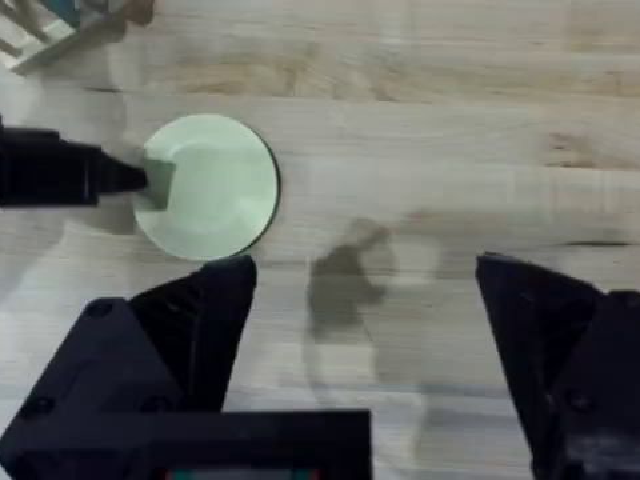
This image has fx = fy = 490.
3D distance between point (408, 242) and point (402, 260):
1.5cm
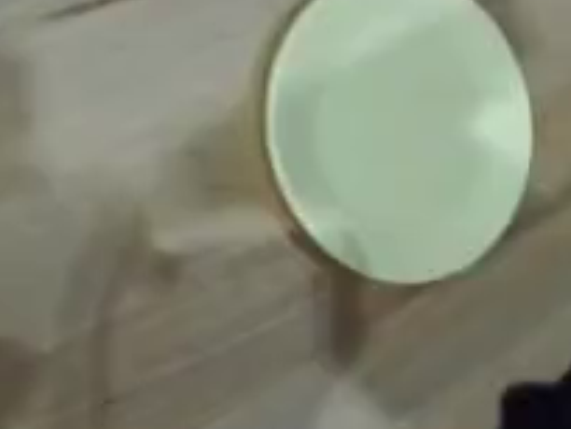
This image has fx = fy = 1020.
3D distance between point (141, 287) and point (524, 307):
15.8cm
